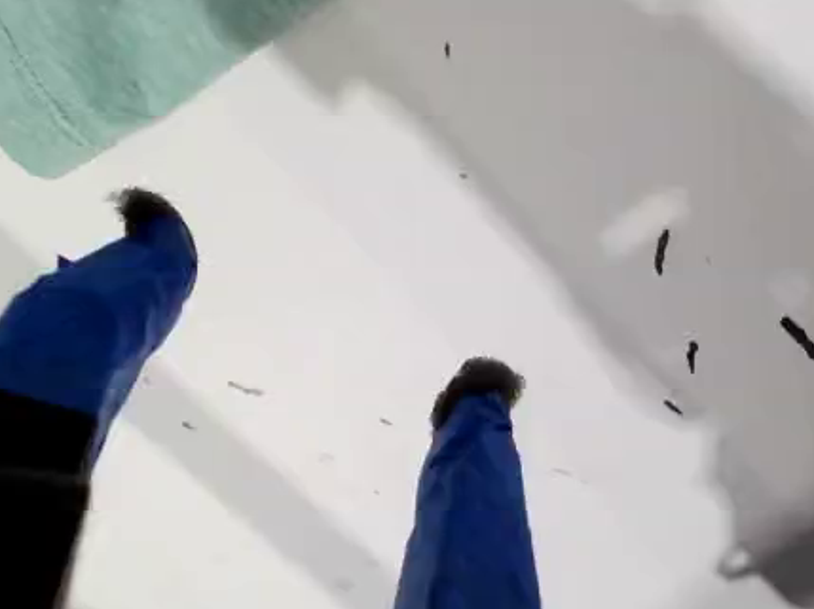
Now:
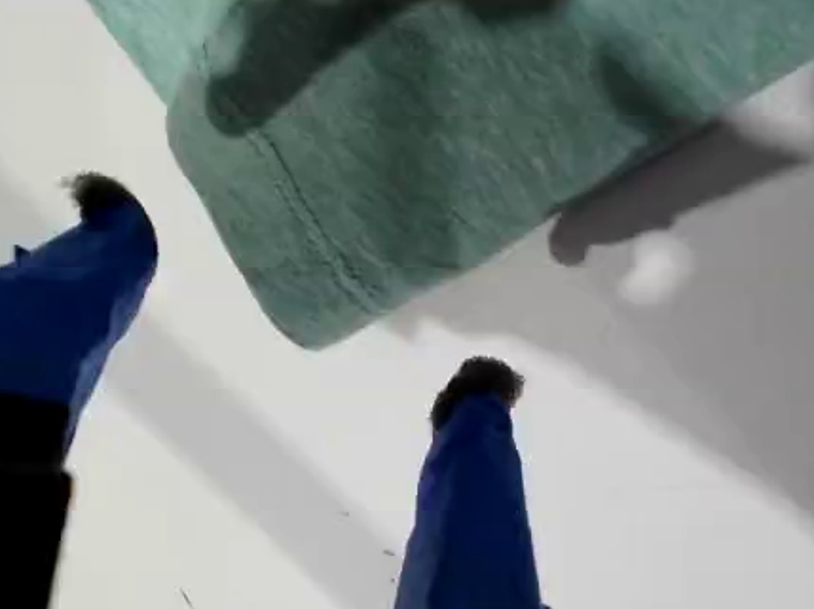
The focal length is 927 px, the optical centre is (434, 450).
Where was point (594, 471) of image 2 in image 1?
[287, 227]
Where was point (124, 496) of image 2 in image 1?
out of view
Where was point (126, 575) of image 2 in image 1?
out of view
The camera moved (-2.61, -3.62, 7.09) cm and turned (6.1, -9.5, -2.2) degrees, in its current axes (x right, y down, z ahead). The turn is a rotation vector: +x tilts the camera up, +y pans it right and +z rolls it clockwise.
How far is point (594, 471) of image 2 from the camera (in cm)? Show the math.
Match in image 1: (287, 227)
Lens distortion: small
With the camera's turn undone = (287, 227) rotated by (-6.1, 9.5, 2.2) degrees = (450, 329)
Disparity in x = 450 - 594 = -144 px
Pixels from centre = 450 - 434 = 16 px
Depth = (focal length * move right - pixels from centre * move ahead) / disparity = (927 * (-2.61) - 16 * 7.09) / (-144) = (-2419.47 - 113.44) / (-144) = -2532.91 / (-144) = 17.6 cm
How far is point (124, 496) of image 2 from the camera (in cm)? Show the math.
Match in image 1: out of view, so can't triangulate
Depth: about 25.1 cm
